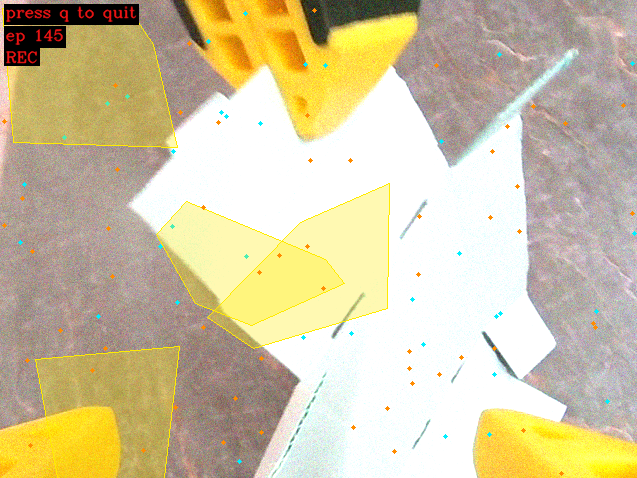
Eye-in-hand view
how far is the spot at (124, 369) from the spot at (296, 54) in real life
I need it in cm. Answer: 37.8 cm.
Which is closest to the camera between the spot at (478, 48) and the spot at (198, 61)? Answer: The spot at (478, 48).
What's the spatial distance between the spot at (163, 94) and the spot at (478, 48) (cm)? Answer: 30.8 cm.
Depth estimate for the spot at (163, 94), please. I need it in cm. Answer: 49.3 cm.
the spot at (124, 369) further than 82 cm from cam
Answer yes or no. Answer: No.
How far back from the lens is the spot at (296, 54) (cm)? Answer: 12.0 cm.
